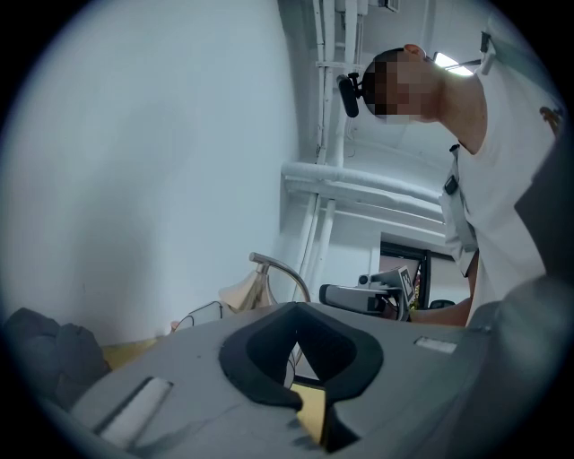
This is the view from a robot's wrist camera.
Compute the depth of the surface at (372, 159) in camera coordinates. About 160.9 cm from the camera.
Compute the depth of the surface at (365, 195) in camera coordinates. About 121.3 cm from the camera.
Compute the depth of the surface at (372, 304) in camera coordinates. About 16.1 cm from the camera.
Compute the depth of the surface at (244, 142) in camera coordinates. About 61.8 cm from the camera.
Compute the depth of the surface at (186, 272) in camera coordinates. About 44.3 cm from the camera.
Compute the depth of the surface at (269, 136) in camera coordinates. About 84.3 cm from the camera.
